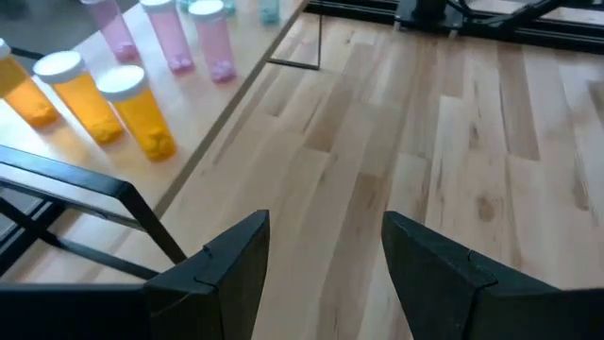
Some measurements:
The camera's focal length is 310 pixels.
measured depth of the orange bottle at pixel <123, 84>	169 mm
breadth of the orange bottle at pixel <123, 84>	23 mm
the orange bottle at pixel <123, 84> major axis length	66 mm
